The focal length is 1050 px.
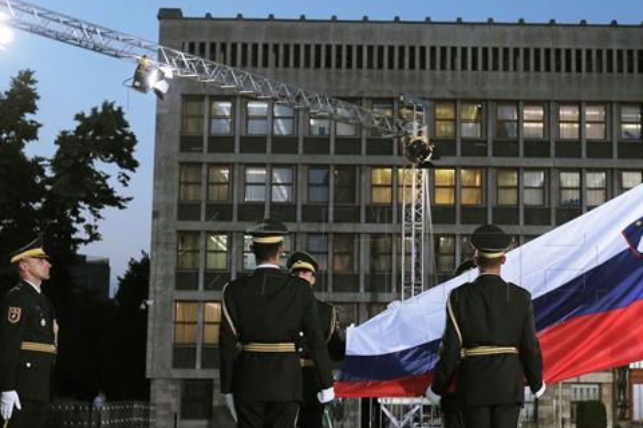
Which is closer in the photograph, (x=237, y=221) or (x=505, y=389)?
(x=505, y=389)

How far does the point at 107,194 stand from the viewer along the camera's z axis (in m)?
45.8

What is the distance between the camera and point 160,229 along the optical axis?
47.5 meters

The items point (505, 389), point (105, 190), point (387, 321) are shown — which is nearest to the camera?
point (505, 389)

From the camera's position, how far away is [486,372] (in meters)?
6.90

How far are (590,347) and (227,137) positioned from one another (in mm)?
39322

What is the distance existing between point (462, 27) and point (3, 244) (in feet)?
73.3

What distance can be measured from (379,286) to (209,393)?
347 inches

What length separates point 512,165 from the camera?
47490 millimetres

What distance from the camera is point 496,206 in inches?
1855

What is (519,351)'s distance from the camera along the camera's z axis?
7029 mm

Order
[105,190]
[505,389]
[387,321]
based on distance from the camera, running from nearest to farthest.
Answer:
1. [505,389]
2. [387,321]
3. [105,190]

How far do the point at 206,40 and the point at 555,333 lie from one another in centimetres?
4036

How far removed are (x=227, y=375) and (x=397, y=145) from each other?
133 feet

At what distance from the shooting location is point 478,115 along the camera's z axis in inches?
1888

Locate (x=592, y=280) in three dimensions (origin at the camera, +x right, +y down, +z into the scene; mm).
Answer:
(2582, 629, 9882)

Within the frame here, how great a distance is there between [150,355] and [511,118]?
19.4 m

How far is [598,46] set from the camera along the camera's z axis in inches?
1894

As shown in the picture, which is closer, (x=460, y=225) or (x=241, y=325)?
(x=241, y=325)

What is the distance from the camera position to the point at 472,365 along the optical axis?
22.9 ft

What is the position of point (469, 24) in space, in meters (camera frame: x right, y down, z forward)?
(6.81, -8.71, 48.45)

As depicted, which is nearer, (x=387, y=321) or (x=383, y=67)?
(x=387, y=321)

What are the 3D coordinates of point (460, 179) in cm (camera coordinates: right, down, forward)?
(629, -155, 4757)
